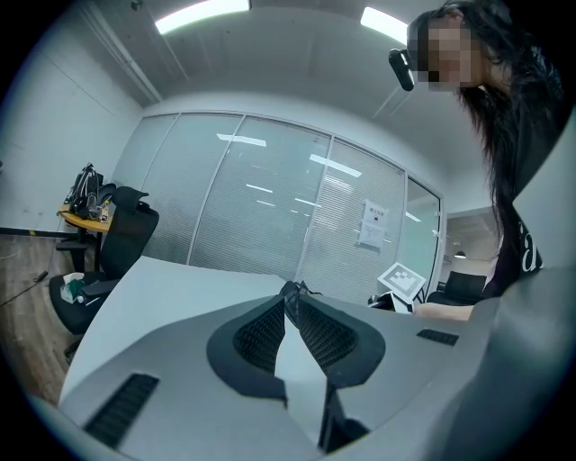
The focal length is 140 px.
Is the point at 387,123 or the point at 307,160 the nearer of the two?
the point at 307,160

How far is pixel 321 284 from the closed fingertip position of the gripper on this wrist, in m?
1.255

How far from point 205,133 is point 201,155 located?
309 mm

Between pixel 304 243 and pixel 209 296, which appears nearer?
pixel 209 296

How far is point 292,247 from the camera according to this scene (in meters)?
1.241

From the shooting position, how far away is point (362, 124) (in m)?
1.415

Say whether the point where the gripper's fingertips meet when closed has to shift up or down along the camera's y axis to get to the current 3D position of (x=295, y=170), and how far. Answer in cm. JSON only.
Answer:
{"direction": "up", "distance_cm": 64.5}

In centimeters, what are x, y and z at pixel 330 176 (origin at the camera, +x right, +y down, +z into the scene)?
(42.6, -54.3, 131.2)

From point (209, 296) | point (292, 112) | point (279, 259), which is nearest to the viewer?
point (209, 296)

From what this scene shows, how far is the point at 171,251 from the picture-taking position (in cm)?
113.7

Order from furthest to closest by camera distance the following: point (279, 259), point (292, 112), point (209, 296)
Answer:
point (292, 112)
point (279, 259)
point (209, 296)

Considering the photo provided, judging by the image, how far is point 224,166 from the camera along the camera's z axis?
4.073 ft

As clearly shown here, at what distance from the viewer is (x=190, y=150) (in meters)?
1.217

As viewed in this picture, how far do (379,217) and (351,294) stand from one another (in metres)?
0.881

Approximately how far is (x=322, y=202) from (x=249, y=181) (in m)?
0.738

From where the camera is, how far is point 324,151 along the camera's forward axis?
133.2cm

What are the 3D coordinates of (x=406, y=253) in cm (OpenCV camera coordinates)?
(146.2, 29.8, 137.8)

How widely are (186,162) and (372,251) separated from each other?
2238mm

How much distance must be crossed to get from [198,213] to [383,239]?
195.5 cm

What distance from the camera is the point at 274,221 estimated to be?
1.244 metres

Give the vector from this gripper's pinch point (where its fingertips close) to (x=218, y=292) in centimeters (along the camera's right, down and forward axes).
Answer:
(-33.4, 23.4, 44.0)

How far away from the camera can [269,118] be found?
4.243 ft

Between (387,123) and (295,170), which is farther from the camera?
(387,123)

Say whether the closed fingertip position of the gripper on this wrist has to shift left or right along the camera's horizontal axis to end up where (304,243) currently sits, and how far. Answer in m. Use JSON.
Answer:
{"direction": "right", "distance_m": 0.134}

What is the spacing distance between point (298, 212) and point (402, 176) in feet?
4.904

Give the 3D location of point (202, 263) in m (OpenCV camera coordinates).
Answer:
(-0.833, 0.326, 1.164)

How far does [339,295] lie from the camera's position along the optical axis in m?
1.238
